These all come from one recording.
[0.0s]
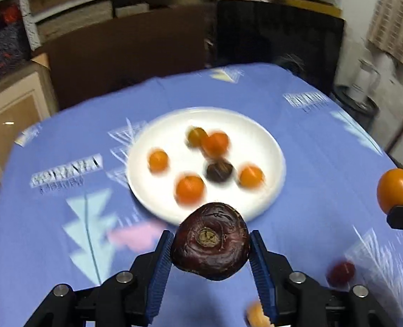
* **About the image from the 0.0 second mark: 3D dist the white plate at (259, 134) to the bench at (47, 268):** 42.9 centimeters
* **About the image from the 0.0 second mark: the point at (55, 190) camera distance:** 33.7 centimeters
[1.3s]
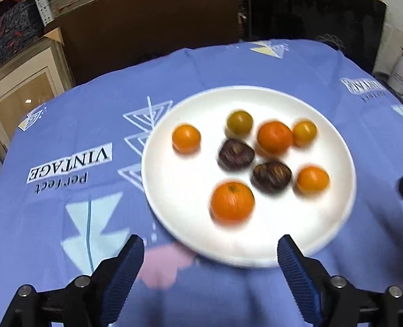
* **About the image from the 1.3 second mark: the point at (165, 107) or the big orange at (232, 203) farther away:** the point at (165, 107)
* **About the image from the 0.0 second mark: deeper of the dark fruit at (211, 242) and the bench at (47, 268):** the bench
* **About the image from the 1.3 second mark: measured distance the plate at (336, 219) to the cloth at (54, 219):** 34.3 centimeters
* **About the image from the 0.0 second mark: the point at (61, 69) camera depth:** 84.0 centimeters
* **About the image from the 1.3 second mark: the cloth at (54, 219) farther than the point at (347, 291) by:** 18.3 centimeters
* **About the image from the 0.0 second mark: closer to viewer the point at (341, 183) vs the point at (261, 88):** the point at (341, 183)
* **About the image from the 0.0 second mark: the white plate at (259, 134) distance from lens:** 39.0 centimeters
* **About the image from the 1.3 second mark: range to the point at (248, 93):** 31.4 centimeters
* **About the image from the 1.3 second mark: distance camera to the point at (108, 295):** 6.4 centimeters
